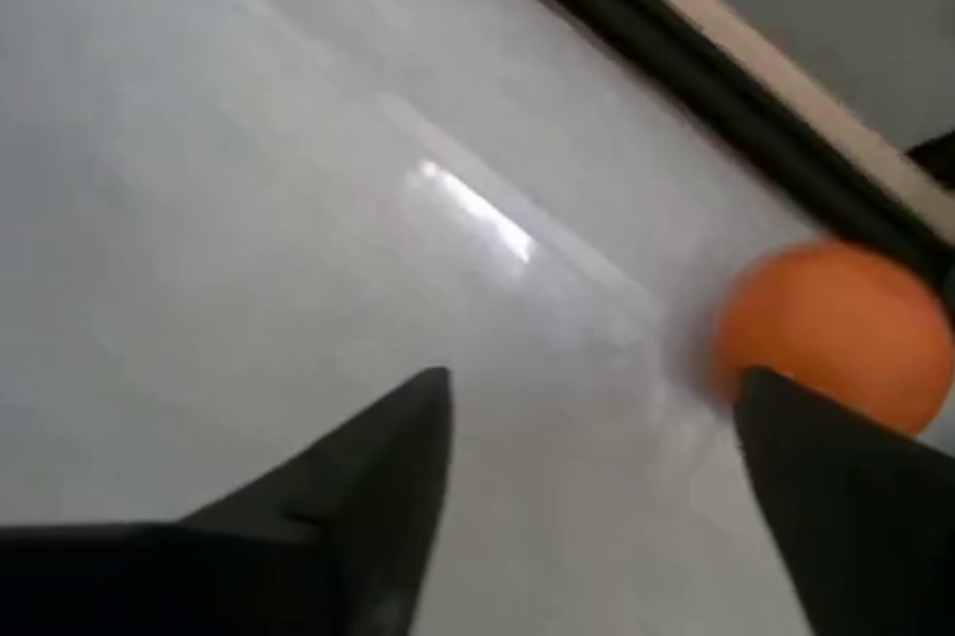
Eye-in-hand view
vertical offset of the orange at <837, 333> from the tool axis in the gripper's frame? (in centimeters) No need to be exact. 3cm down
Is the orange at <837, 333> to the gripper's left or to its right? right
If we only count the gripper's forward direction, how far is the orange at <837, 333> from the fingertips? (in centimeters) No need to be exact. 9cm
